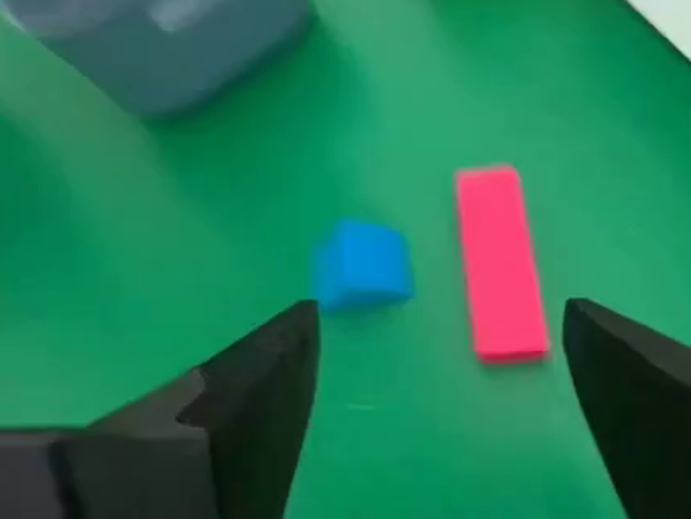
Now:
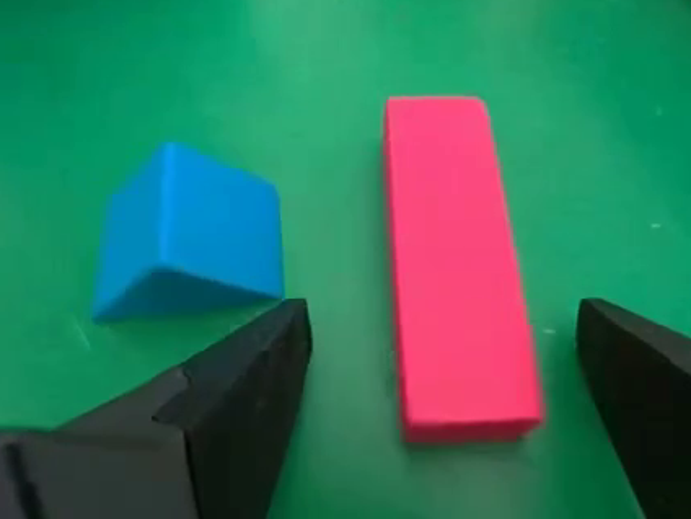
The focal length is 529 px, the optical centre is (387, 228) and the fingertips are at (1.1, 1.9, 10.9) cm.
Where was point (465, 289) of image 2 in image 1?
[506, 284]
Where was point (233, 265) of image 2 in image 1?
[386, 280]
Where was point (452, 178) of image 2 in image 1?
[499, 223]
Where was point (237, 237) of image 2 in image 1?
[386, 265]
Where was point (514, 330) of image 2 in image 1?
[533, 305]
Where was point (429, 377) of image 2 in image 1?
[487, 329]
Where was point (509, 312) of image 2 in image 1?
[529, 295]
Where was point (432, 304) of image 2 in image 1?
[489, 292]
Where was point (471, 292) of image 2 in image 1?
[509, 286]
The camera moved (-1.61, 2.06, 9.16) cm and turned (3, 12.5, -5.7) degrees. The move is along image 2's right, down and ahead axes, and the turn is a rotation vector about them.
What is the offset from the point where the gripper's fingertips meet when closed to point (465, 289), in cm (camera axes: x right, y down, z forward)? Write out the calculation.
Same point in image 1: (506, 284)
Lens distortion: small
Without the rotation = (506, 284) rotated by (-3, -12.5, 5.7) degrees = (382, 316)
Disparity in x = 382 − 465 = -83 px
Pixels from centre = 382 − 387 = -5 px
Depth = (focal length × move right − pixels from centre × move ahead) ÷ disparity = (529 × (-1.61) − (-5) × 9.16) ÷ (-83) = (-851.69 − (-45.8)) ÷ (-83) = -805.89 ÷ (-83) = 9.7 cm
Right of the camera = (x − centre x) × depth ÷ focal length = (465 − 387) × 9.7 ÷ 529 = 1.4 cm
Down from the camera = (y − centre y) × depth ÷ focal length = (289 − 228) × 9.7 ÷ 529 = 1.1 cm
Offset = (right, down, depth) − fingertips = (1.4, 1.1, 9.7) − (1.1, 1.9, 10.9) = (0.3, -0.8, -1.2) cm
Between the fingers? maybe
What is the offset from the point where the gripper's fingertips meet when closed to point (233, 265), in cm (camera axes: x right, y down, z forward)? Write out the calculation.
Same point in image 1: (386, 280)
Lens distortion: small
Without the rotation = (386, 280) rotated by (-3, -12.5, 5.7) degrees = (262, 304)
Disparity in y = 304 − 265 = 39 px
Pixels from centre = 304 − 228 = 76 px
Depth = (focal length × move down − pixels from centre × move ahead) ÷ disparity = (529 × 2.06 − 76 × 9.16) ÷ 39 = (1089.74 − 696.16) ÷ 39 = 393.58 ÷ 39 = 10.1 cm
Right of the camera = (x − centre x) × depth ÷ focal length = (233 − 387) × 10.1 ÷ 529 = -2.9 cm
Down from the camera = (y − centre y) × depth ÷ focal length = (265 − 228) × 10.1 ÷ 529 = 0.7 cm
Offset = (right, down, depth) − fingertips = (-2.9, 0.7, 10.1) − (1.1, 1.9, 10.9) = (-4.0, -1.2, -0.8) cm
Between the fingers? maybe
